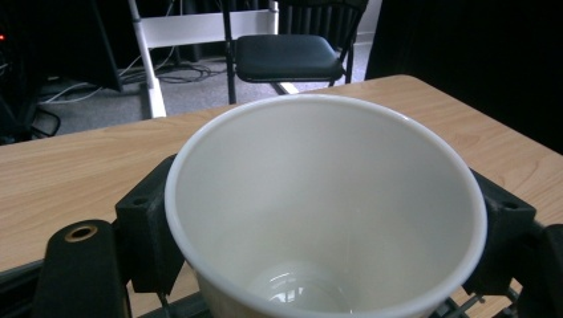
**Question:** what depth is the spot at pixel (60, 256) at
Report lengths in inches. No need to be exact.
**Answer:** Around 2 inches

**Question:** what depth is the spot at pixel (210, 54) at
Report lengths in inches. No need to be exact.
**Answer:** Around 80 inches

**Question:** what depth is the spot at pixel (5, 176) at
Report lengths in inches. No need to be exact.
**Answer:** Around 11 inches

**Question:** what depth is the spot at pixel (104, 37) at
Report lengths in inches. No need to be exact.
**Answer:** Around 49 inches

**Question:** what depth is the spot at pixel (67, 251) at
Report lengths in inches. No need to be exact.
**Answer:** Around 2 inches

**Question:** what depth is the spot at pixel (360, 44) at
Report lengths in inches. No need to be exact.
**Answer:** Around 95 inches

